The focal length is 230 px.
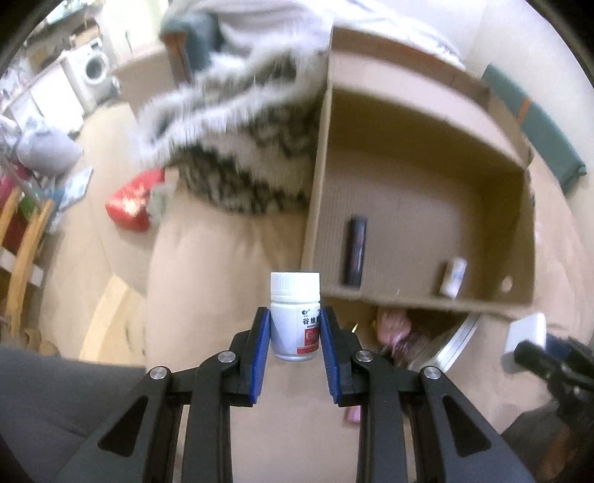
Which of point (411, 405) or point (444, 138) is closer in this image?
point (411, 405)

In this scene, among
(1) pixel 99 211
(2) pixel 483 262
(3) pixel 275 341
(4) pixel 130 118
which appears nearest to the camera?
(3) pixel 275 341

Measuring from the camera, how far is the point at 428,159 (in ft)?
0.841

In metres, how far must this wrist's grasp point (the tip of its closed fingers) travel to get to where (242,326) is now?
0.122

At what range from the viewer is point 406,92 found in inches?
8.07

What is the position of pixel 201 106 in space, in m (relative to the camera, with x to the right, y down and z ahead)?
(-0.136, -0.212, 0.263)

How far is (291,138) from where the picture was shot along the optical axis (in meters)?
0.249

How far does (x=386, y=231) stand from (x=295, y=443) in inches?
10.70

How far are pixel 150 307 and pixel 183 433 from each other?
152mm

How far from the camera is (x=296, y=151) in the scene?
254 mm

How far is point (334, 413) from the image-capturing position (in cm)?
19.6

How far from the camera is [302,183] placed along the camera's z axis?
0.267 m

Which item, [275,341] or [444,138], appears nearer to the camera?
[275,341]

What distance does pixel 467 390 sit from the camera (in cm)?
20.1

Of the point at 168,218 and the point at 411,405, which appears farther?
the point at 168,218

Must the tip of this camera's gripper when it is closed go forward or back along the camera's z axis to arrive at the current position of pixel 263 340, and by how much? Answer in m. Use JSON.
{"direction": "back", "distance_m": 0.040}

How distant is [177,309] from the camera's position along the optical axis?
9.19 inches

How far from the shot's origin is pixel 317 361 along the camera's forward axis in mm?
220

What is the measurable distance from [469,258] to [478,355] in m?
0.146

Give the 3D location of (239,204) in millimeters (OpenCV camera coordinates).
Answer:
(-71, -62, 286)

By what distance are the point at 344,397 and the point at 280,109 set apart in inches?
10.90

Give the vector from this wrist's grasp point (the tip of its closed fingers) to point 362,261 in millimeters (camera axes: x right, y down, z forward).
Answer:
(79, -24, 126)

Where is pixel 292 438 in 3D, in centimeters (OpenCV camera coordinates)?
(-0.2, 19.5, 18.2)

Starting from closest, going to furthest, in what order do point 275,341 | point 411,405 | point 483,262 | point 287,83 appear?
1. point 411,405
2. point 275,341
3. point 287,83
4. point 483,262

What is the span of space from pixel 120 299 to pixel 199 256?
52.1 centimetres

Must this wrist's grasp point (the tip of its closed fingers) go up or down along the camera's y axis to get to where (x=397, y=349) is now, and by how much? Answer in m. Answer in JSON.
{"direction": "down", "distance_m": 0.072}

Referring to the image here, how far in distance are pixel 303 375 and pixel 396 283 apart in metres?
0.154
